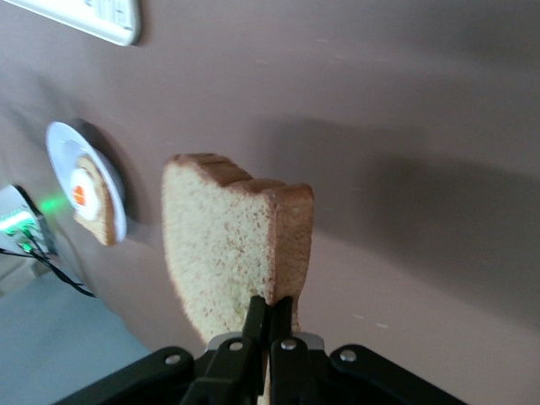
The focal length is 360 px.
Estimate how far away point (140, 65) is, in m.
0.421
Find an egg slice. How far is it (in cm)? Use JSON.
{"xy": [85, 202], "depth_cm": 59.2}
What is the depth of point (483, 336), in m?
0.289
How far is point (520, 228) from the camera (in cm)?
24.0
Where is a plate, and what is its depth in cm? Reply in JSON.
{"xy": [67, 145], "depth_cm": 59.6}
